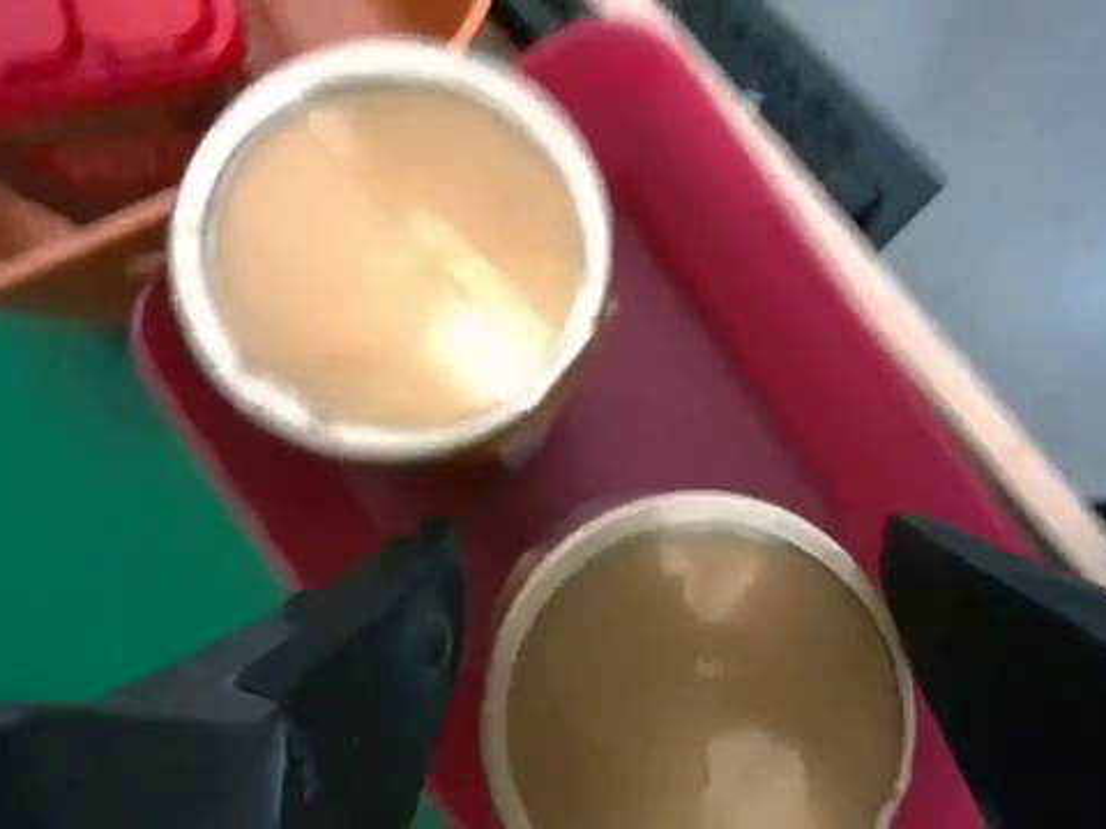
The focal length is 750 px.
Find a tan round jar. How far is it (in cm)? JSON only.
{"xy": [699, 668], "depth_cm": 9.5}
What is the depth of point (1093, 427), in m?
1.078
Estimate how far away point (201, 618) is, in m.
0.196
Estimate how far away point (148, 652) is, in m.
0.193
